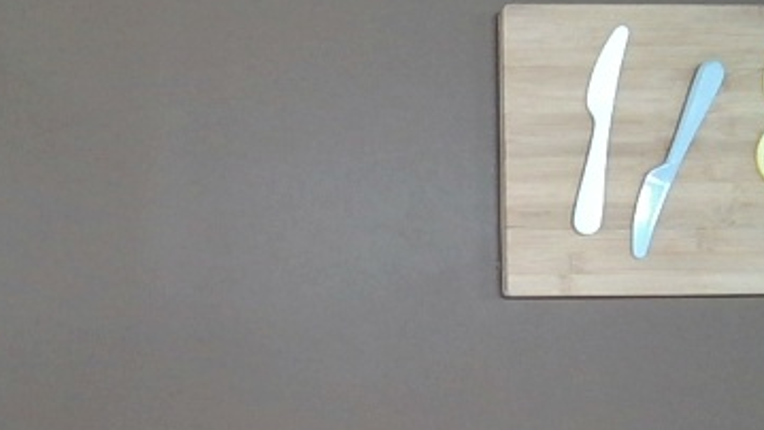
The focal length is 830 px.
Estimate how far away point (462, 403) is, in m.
0.685
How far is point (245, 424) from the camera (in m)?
0.680
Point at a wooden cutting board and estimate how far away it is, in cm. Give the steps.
Location: (735, 237)
Opposite edges: (696, 7), (696, 294)
Span in pixels = 294 - 7 = 287 px
Actual span ≈ 23.8 cm
Distance from the camera = focal length · actual span / span in pixels = 830 · 23.8 / 287 = 68.8 cm
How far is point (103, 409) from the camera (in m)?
0.676
